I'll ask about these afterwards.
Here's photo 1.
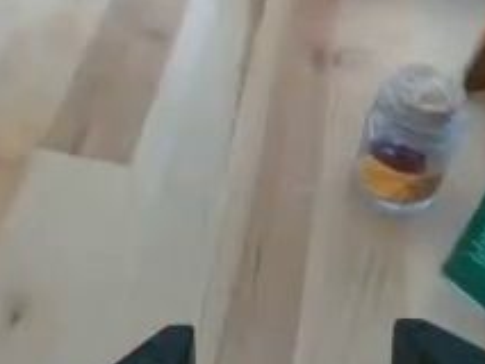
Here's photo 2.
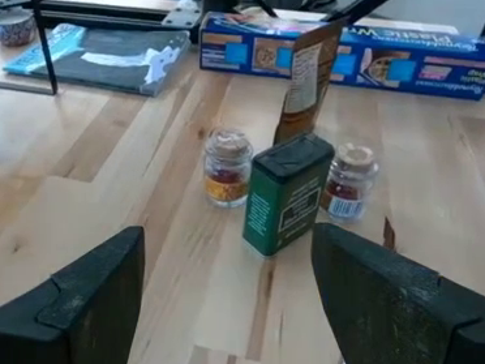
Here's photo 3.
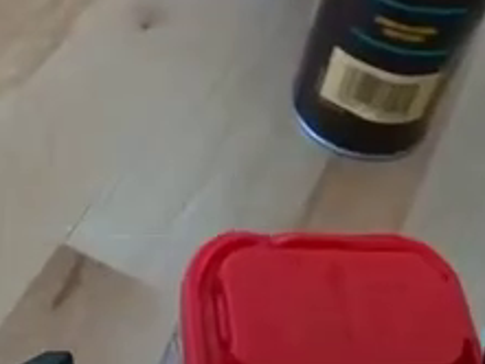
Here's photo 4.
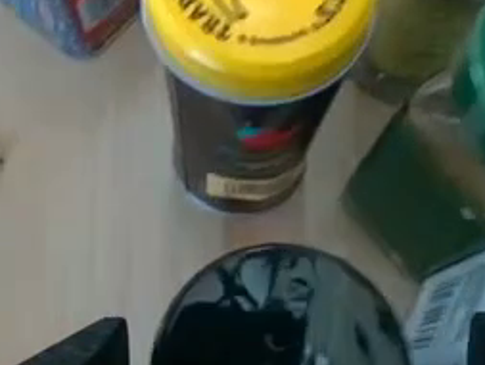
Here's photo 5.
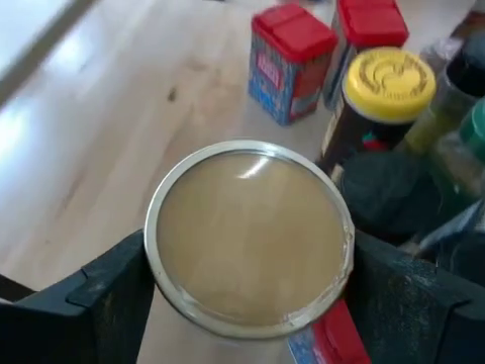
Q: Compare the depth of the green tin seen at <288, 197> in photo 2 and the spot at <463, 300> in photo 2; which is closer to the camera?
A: The spot at <463, 300> in photo 2.
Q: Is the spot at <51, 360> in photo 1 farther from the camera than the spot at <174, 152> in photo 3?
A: Yes.
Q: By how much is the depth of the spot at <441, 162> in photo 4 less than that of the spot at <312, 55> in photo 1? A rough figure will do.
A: 26 cm.
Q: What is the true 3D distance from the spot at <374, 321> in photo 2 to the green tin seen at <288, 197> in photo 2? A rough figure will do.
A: About 22 cm.
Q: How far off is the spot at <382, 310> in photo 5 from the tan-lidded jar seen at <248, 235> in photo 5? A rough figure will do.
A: About 4 cm.
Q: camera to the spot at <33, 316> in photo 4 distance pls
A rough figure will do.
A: About 21 cm.
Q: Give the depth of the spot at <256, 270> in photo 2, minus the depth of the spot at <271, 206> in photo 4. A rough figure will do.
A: 10 cm.
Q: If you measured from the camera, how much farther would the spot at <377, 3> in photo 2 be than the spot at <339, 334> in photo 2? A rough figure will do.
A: About 45 cm.
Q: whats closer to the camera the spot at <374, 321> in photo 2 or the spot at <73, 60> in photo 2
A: The spot at <374, 321> in photo 2.
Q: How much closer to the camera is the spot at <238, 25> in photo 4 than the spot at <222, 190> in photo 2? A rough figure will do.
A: 24 cm.
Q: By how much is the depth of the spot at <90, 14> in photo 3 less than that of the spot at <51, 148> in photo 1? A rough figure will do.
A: 10 cm.
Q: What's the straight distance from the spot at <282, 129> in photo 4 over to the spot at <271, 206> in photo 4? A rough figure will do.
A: About 8 cm.
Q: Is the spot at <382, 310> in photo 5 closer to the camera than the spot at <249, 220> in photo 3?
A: Yes.
